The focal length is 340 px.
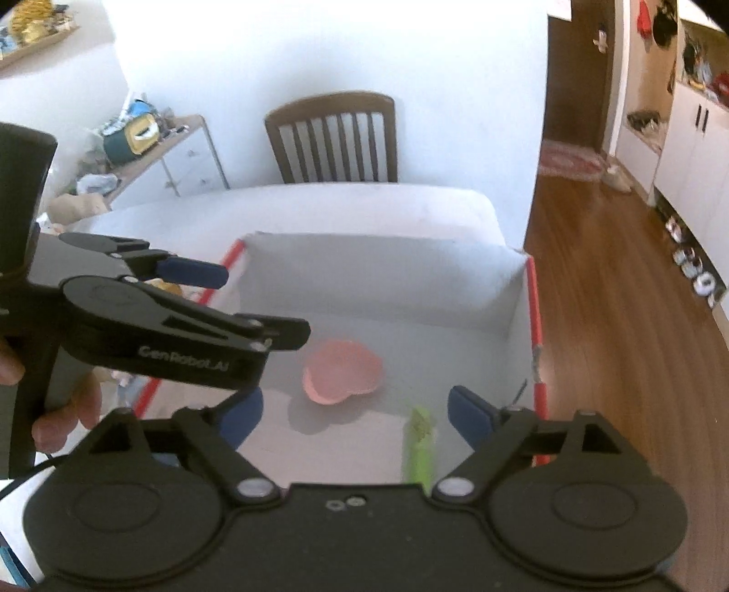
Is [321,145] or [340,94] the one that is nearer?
[340,94]

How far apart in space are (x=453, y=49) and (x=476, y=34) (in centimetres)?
9.9

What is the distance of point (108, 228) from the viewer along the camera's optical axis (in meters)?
0.677

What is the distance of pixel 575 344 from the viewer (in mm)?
1128

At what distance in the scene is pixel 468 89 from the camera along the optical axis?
91.0 centimetres

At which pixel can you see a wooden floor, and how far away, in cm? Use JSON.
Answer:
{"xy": [615, 319], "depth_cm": 116.1}

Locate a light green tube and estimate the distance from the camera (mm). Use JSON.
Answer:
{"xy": [420, 444], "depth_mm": 259}

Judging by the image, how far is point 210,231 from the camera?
553 mm

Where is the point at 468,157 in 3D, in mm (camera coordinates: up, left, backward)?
(566, -407, -1109)

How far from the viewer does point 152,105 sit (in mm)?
1073

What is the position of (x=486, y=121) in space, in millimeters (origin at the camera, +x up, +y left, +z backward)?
(662, -451, -986)

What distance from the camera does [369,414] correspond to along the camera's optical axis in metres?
0.302

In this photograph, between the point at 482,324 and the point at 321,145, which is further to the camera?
the point at 321,145

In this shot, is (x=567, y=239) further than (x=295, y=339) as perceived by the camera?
Yes

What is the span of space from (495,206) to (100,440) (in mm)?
1416

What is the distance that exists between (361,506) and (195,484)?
0.032 m

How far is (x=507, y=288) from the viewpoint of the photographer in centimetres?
29.3

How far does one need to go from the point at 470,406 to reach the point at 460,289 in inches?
8.43

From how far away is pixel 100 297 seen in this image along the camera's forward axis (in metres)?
0.106
